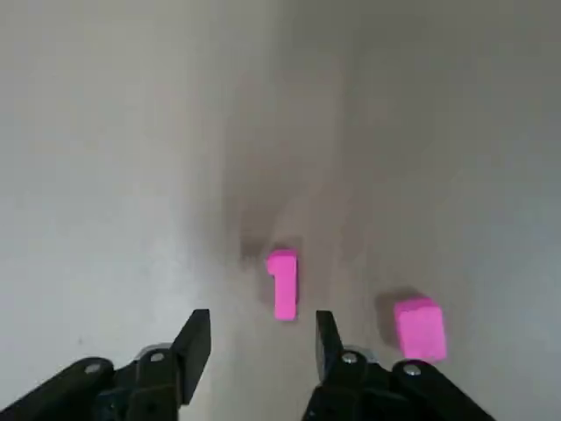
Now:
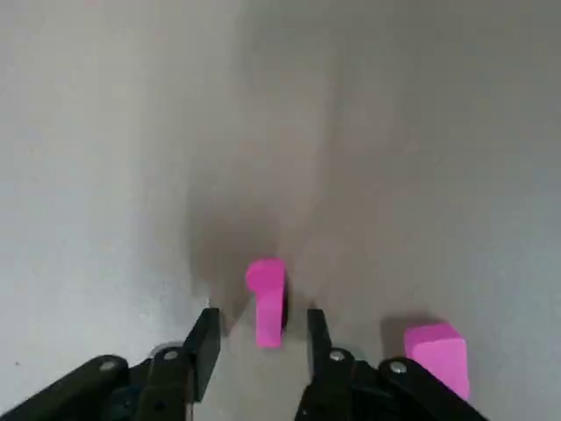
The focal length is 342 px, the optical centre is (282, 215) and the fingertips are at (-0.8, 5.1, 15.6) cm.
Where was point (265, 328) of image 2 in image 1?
[281, 305]
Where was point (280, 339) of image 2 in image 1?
[294, 313]
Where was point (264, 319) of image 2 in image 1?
[280, 298]
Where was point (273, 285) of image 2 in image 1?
[287, 270]
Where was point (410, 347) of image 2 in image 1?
[397, 316]
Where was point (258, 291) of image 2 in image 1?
[275, 275]
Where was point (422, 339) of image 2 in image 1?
[406, 309]
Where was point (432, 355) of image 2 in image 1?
[414, 322]
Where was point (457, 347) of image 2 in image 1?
[434, 315]
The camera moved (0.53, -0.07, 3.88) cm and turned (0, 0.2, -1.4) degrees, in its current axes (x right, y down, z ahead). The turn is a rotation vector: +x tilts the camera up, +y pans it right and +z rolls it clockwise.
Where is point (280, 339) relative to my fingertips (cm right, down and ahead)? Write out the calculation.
Match in image 1: (294, 313)
Lens distortion: small
With the camera's turn undone = (294, 313) rotated by (0, -0.2, 1.4) degrees = (290, 313)
Shift in y = 313 − 339 = -26 px
Pixels from centre = 313 − 215 = 98 px
Depth = (focal length × move down − pixels from centre × move ahead) / shift = (342 × (-0.07) − 98 × 3.88) / (-26) = (-23.94 − 380.24) / (-26) = -404.18 / (-26) = 15.5 cm
Right of the camera = (x − centre x) × depth / focal length = (280 − 282) × 15.5 / 342 = -0.1 cm
Down from the camera = (y − centre y) × depth / focal length = (339 − 215) × 15.5 / 342 = 5.6 cm
From the fingertips = (right, down, depth) − fingertips = (-0.1, 5.6, 15.5) − (-0.8, 5.1, 15.6) = (0.7, 0.5, -0.1) cm
Would closing now pinch that exact spot? yes
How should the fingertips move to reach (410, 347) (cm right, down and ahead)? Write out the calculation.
Match in image 1: (397, 316)
Lens distortion: small
With the camera's turn undone = (397, 316) rotated by (0, -0.2, 1.4) degrees = (393, 319)
Shift in y = 319 − 347 = -28 px
Pixels from centre = 319 − 215 = 104 px
Depth = (focal length × move down − pixels from centre × move ahead) / shift = (342 × (-0.07) − 104 × 3.88) / (-28) = (-23.94 − 403.52) / (-28) = -427.46 / (-28) = 15.3 cm
Right of the camera = (x − centre x) × depth / focal length = (410 − 282) × 15.3 / 342 = 5.7 cm
Down from the camera = (y − centre y) × depth / focal length = (347 − 215) × 15.3 / 342 = 5.9 cm
From the fingertips = (right, down, depth) − fingertips = (5.7, 5.9, 15.3) − (-0.8, 5.1, 15.6) = (6.5, 0.8, -0.3) cm
Would closing now pinch that exact spot? no
